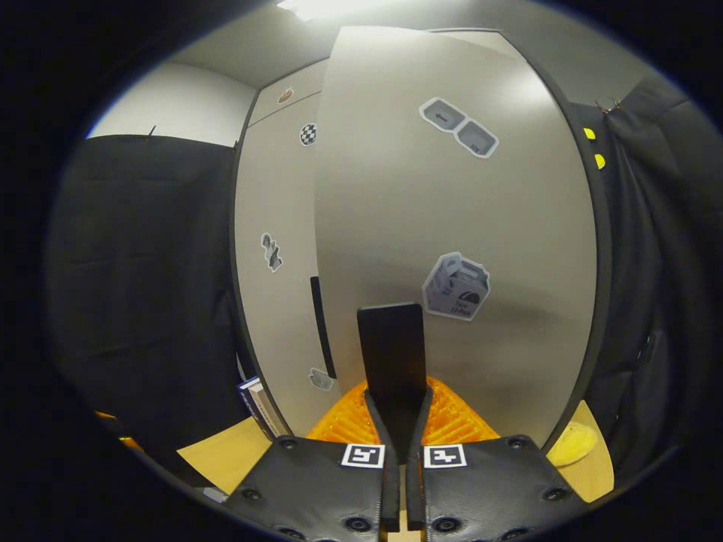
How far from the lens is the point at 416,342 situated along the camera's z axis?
0.359ft

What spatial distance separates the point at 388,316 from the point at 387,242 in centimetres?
5.1

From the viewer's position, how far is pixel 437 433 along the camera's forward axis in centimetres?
7.1

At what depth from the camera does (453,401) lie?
9.4 cm

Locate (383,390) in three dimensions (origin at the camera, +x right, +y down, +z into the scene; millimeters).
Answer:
(9, 68, 108)

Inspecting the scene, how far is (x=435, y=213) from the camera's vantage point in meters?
0.13

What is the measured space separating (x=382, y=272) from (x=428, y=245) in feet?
0.10

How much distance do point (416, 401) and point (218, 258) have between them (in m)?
0.60

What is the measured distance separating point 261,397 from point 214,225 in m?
0.49

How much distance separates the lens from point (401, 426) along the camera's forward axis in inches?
3.51

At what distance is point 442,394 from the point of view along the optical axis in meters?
0.10

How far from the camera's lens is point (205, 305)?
0.49m

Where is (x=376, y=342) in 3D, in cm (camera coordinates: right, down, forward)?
(0.7, 3.8, 10.9)

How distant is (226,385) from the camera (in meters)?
0.48

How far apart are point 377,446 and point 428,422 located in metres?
0.03

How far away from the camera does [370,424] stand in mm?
83

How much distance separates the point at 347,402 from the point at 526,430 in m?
0.15

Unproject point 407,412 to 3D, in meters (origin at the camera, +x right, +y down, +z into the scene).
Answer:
(0.020, 0.081, 0.101)

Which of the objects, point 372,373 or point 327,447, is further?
point 372,373
